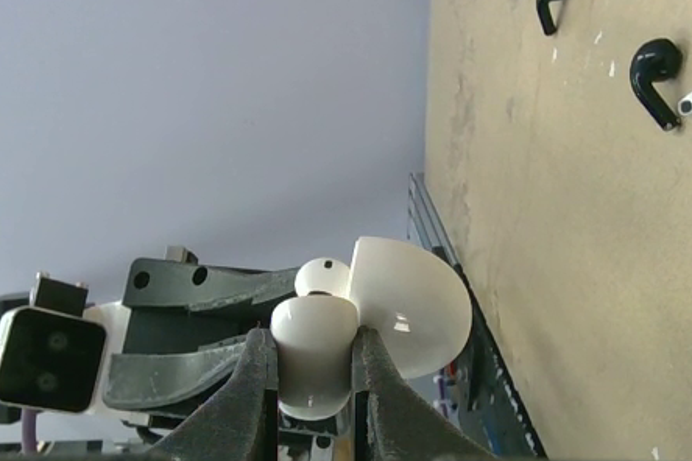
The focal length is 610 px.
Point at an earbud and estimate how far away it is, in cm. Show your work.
Pixel: (658, 63)
Opposite edges: (654, 118), (656, 39)
Apparent span = √((656 − 654)² + (118 − 39)²) = 79 px
Physical span ≈ 2.8 cm
Distance = focal length × physical span / apparent span = 610 × 2.8 / 79 = 21.6 cm
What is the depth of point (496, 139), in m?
0.454
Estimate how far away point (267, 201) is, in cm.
85.1
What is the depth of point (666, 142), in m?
0.229
